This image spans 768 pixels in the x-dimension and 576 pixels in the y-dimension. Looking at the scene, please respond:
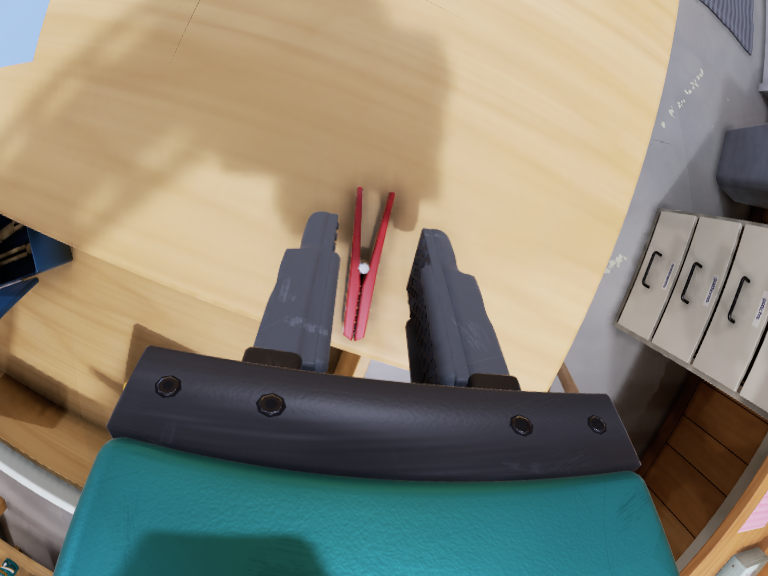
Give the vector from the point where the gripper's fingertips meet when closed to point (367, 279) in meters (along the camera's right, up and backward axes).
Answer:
(-0.004, -0.010, -0.027)

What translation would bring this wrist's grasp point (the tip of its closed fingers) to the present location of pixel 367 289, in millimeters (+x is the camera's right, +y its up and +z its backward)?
(-4, -15, -28)

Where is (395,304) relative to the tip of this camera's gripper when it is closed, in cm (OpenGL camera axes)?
(0.9, -2.2, -4.1)

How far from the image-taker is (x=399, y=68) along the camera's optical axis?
0.546 ft

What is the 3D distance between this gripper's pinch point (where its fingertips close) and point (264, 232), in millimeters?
60

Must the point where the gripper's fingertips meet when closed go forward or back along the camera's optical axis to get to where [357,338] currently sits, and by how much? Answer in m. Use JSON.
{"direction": "forward", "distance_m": 0.034}

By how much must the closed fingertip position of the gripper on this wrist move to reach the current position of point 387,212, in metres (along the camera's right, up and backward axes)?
(0.005, 0.019, -0.021)

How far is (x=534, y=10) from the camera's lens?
6.39 inches

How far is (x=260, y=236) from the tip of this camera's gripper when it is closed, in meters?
0.061

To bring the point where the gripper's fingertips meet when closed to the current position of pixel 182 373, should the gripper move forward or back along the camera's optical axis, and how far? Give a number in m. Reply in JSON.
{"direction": "back", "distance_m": 0.093}

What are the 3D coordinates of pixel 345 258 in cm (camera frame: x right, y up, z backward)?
(-1.8, 1.4, -18.6)

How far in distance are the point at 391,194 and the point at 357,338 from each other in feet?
0.225

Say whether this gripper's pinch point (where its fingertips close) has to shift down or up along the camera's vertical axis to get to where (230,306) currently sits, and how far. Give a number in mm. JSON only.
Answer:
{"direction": "down", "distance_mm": 23}

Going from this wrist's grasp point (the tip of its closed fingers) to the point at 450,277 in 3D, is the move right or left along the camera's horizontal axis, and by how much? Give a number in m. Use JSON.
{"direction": "right", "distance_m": 0.024}

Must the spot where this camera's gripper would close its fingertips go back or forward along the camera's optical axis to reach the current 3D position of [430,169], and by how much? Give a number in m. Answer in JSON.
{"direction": "forward", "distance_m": 0.027}

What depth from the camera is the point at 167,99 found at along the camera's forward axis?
0.520ft

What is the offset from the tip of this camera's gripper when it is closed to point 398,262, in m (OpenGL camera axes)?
(0.011, -0.002, -0.036)

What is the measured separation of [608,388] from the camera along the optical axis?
127.1 centimetres
